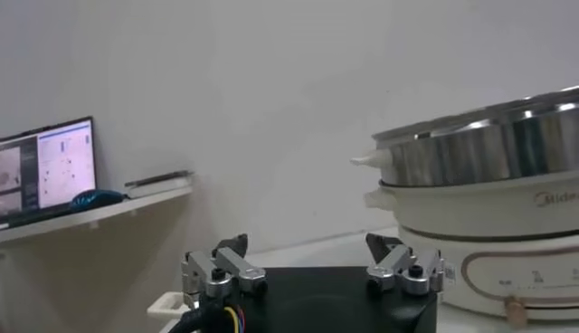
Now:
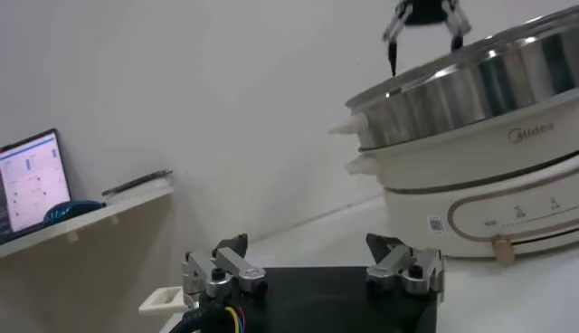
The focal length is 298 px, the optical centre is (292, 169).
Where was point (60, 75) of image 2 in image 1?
[104, 68]
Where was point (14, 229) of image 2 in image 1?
[41, 205]
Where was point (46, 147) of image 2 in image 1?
[81, 133]
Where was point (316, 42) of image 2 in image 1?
[350, 67]
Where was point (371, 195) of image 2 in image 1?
[386, 224]
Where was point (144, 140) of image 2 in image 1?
[171, 139]
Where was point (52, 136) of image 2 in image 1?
[88, 123]
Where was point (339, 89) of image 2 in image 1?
[367, 115]
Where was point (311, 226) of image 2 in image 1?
[321, 247]
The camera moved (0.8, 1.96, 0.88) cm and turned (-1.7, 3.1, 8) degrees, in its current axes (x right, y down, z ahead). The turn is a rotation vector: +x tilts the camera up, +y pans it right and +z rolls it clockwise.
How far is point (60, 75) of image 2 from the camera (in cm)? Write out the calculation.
In image 1: (104, 68)
Lens distortion: small
With the camera's turn undone = (104, 68) rotated by (1.7, -3.1, -8) degrees = (65, 84)
Shift in y = 84 - 75 = 9 px, too small to triangulate
Depth by eye: about 77.2 cm
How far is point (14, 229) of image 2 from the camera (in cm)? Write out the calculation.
In image 1: (41, 205)
Lens distortion: small
With the camera's turn undone = (41, 205) rotated by (1.7, -3.1, -8) degrees = (21, 235)
Shift in x = 21 - 14 = 7 px, too small to triangulate
Depth by eye: about 80.7 cm
